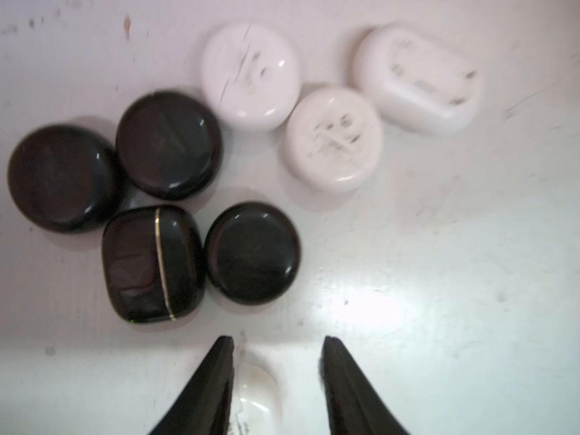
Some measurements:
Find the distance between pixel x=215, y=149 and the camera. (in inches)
4.4 inches
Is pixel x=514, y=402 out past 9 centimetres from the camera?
yes
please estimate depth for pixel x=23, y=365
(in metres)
0.122 metres
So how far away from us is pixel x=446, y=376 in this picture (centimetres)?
15.0 centimetres
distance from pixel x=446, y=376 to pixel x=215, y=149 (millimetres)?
178 millimetres
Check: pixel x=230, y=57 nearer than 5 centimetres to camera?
no
